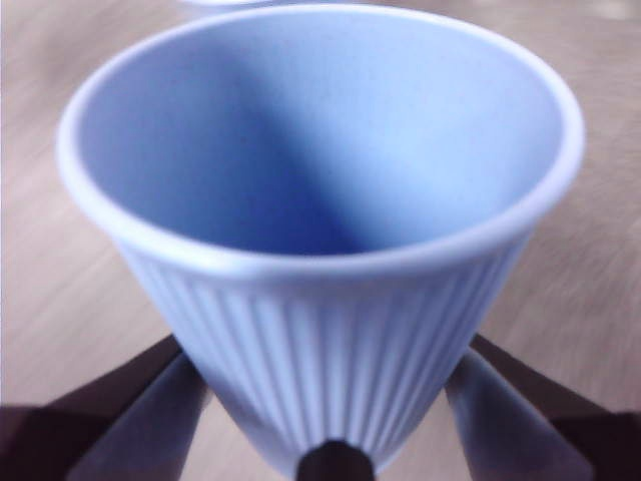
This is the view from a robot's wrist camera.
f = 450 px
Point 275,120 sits 4in from the camera.
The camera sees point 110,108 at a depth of 3in.
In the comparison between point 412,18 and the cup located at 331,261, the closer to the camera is the cup located at 331,261.
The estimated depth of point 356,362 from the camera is 3in.
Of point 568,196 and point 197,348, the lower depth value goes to point 197,348.
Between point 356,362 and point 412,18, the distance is 3in.
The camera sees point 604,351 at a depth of 8in.
